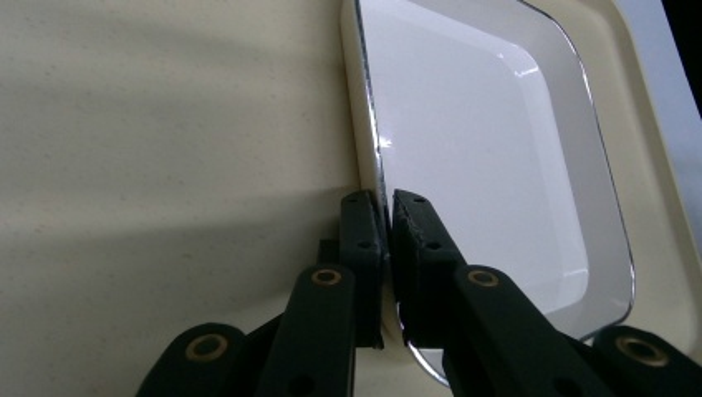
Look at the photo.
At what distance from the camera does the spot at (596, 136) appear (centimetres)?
20 cm
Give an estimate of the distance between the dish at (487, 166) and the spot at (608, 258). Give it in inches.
4 in
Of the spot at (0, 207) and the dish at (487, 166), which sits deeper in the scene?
The dish at (487, 166)
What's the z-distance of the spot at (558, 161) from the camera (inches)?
8 in
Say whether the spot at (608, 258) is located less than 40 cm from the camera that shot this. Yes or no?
Yes
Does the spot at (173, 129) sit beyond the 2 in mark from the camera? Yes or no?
Yes
